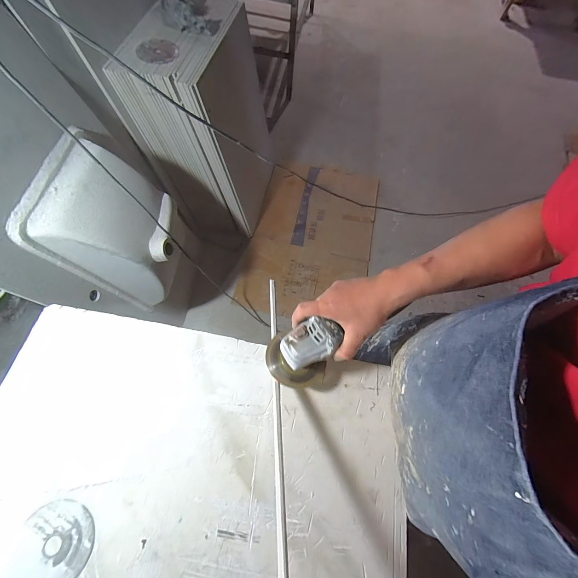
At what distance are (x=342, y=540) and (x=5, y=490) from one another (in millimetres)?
461

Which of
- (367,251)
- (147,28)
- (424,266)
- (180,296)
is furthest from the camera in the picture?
(367,251)

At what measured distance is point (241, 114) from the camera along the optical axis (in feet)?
5.342

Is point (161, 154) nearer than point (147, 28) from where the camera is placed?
No

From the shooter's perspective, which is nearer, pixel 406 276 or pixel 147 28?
pixel 406 276

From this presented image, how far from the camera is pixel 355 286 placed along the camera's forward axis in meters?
0.400

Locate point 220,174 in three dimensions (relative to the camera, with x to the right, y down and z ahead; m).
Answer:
(-0.299, -0.501, 1.211)

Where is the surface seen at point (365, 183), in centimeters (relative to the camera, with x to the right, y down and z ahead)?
(52.9, -72.9, 190.8)

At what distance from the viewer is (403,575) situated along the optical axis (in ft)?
1.223

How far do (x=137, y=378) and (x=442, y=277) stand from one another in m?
0.478

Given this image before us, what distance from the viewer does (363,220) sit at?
1673mm

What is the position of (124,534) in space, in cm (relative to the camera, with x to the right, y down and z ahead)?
(-21.6, 32.2, 36.2)

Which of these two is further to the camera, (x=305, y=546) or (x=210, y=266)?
(x=210, y=266)

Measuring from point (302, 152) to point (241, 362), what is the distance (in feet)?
5.794

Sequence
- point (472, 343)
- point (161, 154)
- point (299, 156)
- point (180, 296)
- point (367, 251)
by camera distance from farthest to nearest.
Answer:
point (299, 156)
point (367, 251)
point (180, 296)
point (161, 154)
point (472, 343)

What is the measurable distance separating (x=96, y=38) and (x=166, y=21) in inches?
9.49

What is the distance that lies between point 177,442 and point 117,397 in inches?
4.72

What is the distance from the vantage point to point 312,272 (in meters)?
1.511

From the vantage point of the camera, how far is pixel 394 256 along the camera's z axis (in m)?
1.588

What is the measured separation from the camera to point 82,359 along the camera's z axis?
0.449 metres

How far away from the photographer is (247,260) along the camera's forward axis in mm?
1519

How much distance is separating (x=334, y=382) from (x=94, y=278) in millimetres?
782

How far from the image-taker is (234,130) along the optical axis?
1.623 metres
